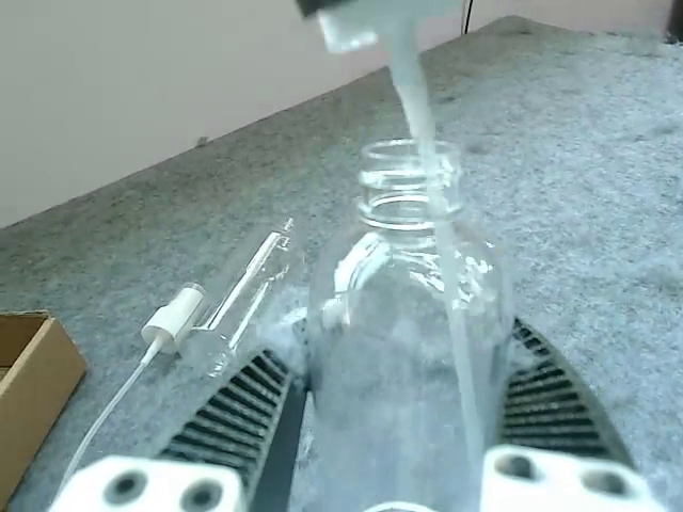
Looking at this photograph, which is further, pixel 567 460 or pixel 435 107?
pixel 435 107

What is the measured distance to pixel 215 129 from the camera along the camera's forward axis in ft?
1.60

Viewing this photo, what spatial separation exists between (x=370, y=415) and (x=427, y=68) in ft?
1.76

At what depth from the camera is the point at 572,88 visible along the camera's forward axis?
475 mm

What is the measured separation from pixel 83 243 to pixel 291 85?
0.27 meters

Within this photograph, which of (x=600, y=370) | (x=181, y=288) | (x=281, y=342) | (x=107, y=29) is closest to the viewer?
(x=281, y=342)

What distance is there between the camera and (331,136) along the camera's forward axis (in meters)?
0.46

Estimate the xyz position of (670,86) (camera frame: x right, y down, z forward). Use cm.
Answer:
(30.8, -15.8, 44.9)

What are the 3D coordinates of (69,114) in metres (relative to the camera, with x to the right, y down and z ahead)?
(-0.226, -0.118, 0.402)

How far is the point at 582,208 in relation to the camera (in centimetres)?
32.7

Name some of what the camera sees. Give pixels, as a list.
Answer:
- upright clear bottle (411, 321)

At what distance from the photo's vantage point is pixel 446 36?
2.069ft

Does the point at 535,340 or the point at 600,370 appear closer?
the point at 535,340

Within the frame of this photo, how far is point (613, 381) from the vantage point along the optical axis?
226 millimetres

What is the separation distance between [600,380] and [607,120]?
27.9cm

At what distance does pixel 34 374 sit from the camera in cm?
23.1

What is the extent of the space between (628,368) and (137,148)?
16.56 inches

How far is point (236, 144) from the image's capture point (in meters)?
0.47
